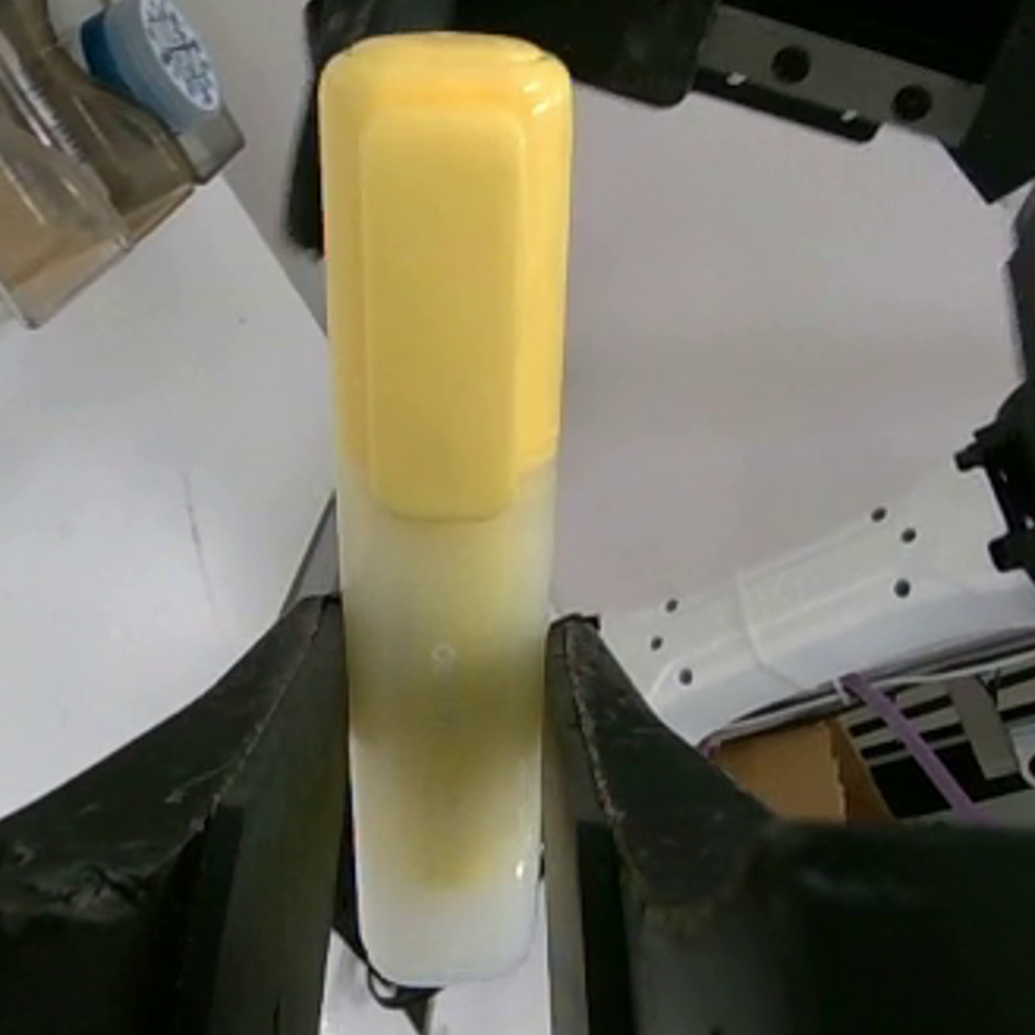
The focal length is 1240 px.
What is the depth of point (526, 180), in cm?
11.2
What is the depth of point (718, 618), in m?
0.540
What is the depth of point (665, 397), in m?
0.833
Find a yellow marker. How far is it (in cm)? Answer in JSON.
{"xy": [441, 127], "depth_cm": 10.9}
